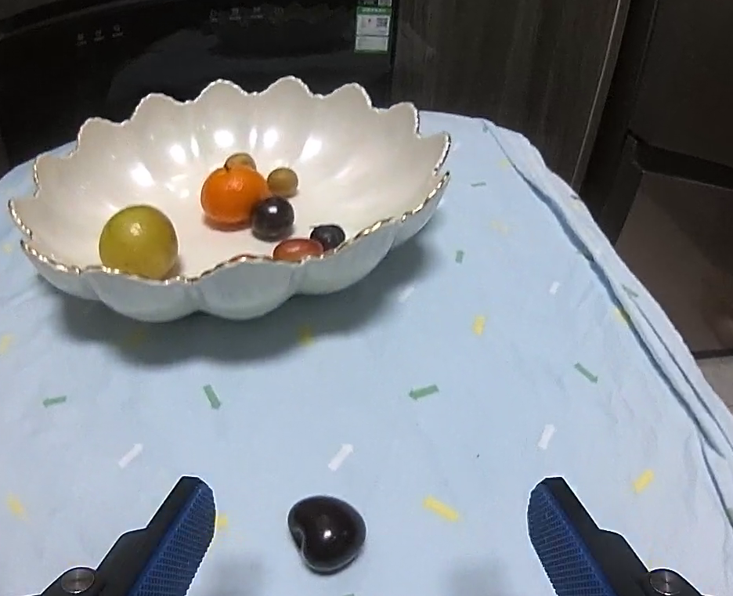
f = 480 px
Tell me whether the spot at pixel [160, 565] is closer to the camera than the spot at pixel [88, 471].
A. No
B. Yes
Answer:
B
In three-dimensional space, how far apart are the spot at pixel [493, 113] and the spot at pixel [522, 196]?
A. 0.57 m
B. 1.01 m
C. 0.19 m
D. 0.33 m
Answer:
D
The spot at pixel [522, 196] and the spot at pixel [422, 506]: which is further from the camera?
A. the spot at pixel [422, 506]
B. the spot at pixel [522, 196]
Answer:
B
Am I right that the spot at pixel [493, 113] is closer to the camera than the spot at pixel [633, 328], or not?
A. No
B. Yes
Answer:
A
Check: the spot at pixel [379, 481] nearer than 0.4 m to camera?
A. Yes
B. No
Answer:
A
